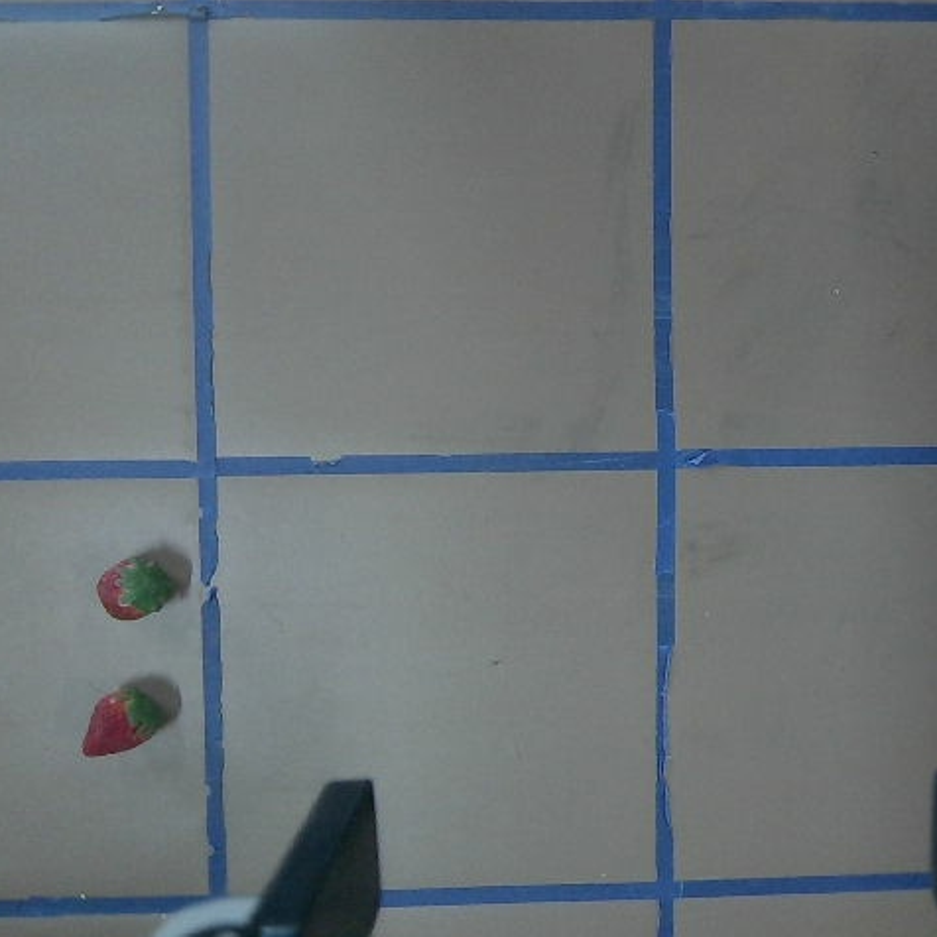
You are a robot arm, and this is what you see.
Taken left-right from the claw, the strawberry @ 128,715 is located 24.7 centimetres to the left.
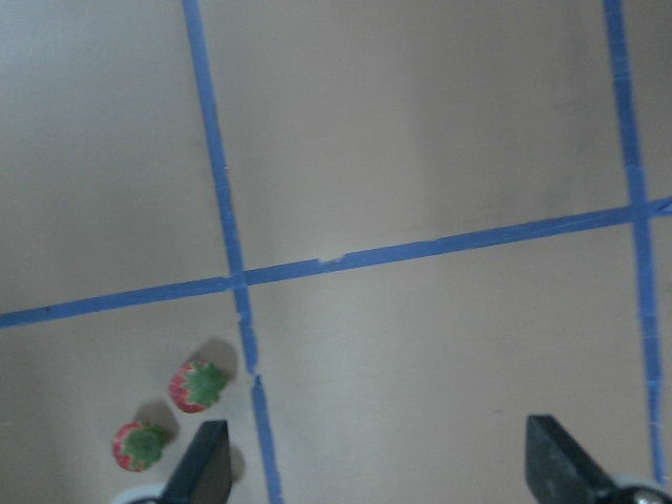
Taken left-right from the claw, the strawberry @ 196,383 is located 10.2 centimetres to the left.
